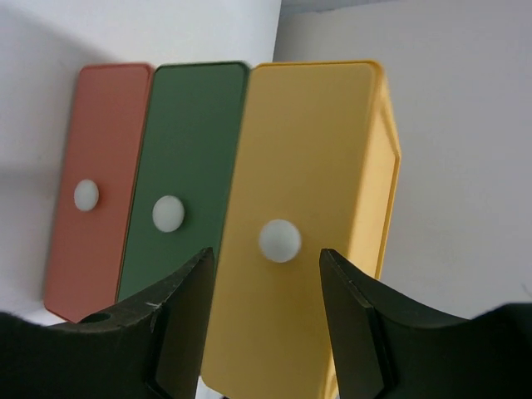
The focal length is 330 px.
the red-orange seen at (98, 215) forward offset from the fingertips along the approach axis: 61 mm
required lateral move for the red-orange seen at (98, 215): left
